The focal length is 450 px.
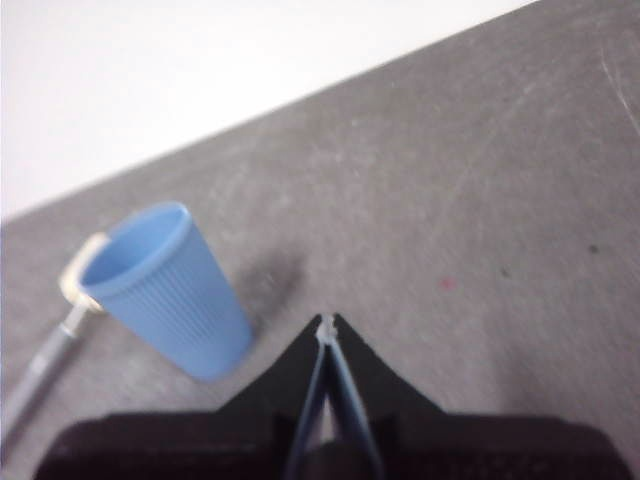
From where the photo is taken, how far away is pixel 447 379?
0.822 ft

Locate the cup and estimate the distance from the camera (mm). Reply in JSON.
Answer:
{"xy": [171, 290], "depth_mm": 276}

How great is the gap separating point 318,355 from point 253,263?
33.0 cm

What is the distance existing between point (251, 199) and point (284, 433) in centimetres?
48.7

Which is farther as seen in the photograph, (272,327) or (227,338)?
(272,327)

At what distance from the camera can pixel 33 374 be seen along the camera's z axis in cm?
40.9

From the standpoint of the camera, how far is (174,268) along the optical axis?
0.274 meters

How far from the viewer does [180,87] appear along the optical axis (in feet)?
2.563

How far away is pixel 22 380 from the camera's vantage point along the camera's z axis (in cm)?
40.9

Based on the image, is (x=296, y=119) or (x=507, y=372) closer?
(x=507, y=372)

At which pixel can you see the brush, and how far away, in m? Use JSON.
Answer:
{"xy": [45, 359], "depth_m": 0.419}

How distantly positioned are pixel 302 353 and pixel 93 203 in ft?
2.598

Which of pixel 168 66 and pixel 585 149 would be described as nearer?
pixel 585 149

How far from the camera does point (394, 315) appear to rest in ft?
0.991

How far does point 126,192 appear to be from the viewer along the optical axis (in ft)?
2.481

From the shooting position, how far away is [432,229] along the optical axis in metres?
0.355

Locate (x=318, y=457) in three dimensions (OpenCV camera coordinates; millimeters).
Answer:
(-2, 44, 92)

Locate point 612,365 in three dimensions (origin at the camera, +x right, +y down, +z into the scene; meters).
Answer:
(0.139, 0.062, 0.220)
